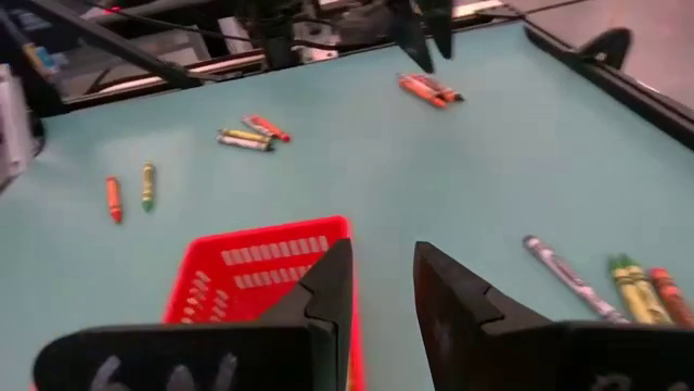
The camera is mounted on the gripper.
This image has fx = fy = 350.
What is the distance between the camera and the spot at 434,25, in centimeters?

39.5 centimeters

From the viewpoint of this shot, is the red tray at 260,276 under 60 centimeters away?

Yes

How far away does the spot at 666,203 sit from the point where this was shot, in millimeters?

274 millimeters

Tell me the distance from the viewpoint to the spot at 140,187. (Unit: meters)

0.400 meters

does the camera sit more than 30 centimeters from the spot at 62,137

Yes

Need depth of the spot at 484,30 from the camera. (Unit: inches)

22.5 inches

